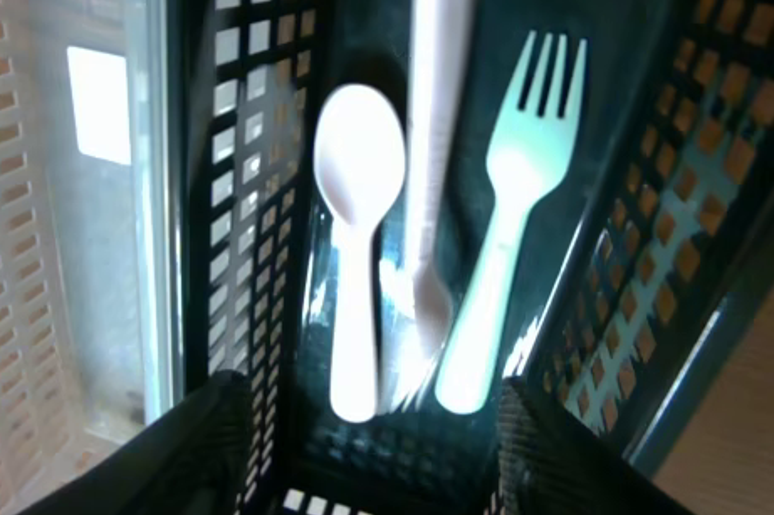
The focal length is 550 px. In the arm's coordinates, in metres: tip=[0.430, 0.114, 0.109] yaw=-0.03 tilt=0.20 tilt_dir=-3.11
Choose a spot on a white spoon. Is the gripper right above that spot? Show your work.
White spoon: pixel (361, 161)
Where the gripper would land: (435, 185)
Gap right in the image ≈ -0.026 m
Gap up in the image ≈ 0.006 m
Image right, in the arm's axes = (cos(yaw), sin(yaw)) = (cos(-0.03), sin(-0.03)) = (1.000, -0.030)
Image up, in the arm's axes = (-sin(yaw), cos(yaw)) = (0.030, 1.000)
Move = gap right × image right + gap up × image up = -0.026 × (1.000, -0.030) + 0.006 × (0.030, 1.000) = (-0.026, 0.007) m
Goal = tip + move = (0.430, 0.114) + (-0.026, 0.007) = (0.404, 0.121) m
Distance to move = √((-0.026)² + 0.007²) = 0.027 m
Lined up (within 0.02 m)? 0.027 ≥ 0.02, so no
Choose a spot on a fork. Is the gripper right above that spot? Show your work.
Fork: pixel (533, 143)
Where the gripper would land: (435, 185)
Gap right in the image ≈ 0.031 m
Gap up in the image ≈ 0.019 m
Image right, in the arm's axes = (cos(yaw), sin(yaw)) = (cos(-0.03), sin(-0.03)) = (1.000, -0.030)
Image up, in the arm's axes = (-sin(yaw), cos(yaw)) = (0.030, 1.000)
Move = gap right × image right + gap up × image up = 0.031 × (1.000, -0.030) + 0.019 × (0.030, 1.000) = (0.032, 0.018) m
Goal = tip + move = (0.430, 0.114) + (0.032, 0.018) = (0.462, 0.132) m
Distance to move = √(0.032² + 0.018²) = 0.037 m
Lined up (within 0.02 m)? 0.037 ≥ 0.02, so no
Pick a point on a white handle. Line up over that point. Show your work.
White handle: pixel (353, 369)
Where the gripper would land: (435, 185)
Gap right in the image ≈ -0.030 m
Gap up in the image ≈ -0.088 m
Image right, in the arm's axes = (cos(yaw), sin(yaw)) = (cos(-0.03), sin(-0.03)) = (1.000, -0.030)
Image up, in the arm's axes = (-sin(yaw), cos(yaw)) = (0.030, 1.000)
Move = gap right × image right + gap up × image up = -0.030 × (1.000, -0.030) + (-0.088) × (0.030, 1.000) = (-0.033, -0.087) m
Goal = tip + move = (0.430, 0.114) + (-0.033, -0.087) = (0.397, 0.027) m
Distance to move = √((-0.033)² + (-0.087)²) = 0.093 m
Already lined up (within 0.02 m)? 0.093 ≥ 0.02, so no
